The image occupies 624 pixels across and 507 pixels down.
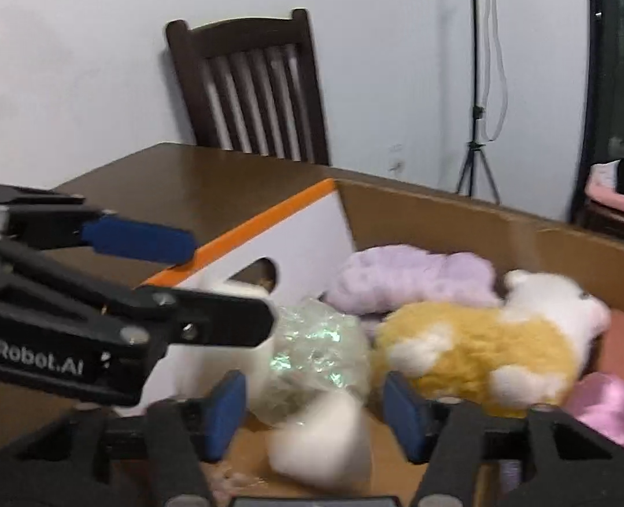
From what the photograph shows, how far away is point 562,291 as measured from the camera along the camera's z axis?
0.654 feet

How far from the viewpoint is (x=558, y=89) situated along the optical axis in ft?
4.236

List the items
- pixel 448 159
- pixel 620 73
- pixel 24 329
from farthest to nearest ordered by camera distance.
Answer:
pixel 448 159 > pixel 620 73 > pixel 24 329

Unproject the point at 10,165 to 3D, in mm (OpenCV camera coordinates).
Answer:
(-487, -151, 564)

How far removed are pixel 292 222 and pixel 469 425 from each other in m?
0.206

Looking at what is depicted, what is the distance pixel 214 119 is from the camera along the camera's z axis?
2.523ft

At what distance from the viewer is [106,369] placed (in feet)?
0.312

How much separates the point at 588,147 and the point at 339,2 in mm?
1051

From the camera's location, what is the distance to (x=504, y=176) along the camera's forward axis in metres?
1.571

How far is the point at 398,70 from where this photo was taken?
1346 mm

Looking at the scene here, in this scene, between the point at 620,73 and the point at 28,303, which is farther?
the point at 620,73

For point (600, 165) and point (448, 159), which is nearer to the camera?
point (600, 165)

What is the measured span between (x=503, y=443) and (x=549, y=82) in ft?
5.279

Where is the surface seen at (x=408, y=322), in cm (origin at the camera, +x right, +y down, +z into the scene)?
(4.4, 3.1, 19.1)

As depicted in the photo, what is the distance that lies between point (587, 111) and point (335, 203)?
4.851 feet

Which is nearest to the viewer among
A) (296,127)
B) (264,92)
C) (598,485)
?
(598,485)

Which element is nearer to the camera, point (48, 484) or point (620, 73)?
point (48, 484)

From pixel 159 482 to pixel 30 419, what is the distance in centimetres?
22.5

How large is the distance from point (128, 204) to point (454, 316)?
0.442 metres

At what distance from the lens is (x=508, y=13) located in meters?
1.246

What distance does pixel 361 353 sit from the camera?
19.3 centimetres

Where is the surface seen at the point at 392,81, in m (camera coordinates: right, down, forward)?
(0.265, -0.574, 1.338)

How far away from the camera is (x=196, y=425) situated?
0.094m
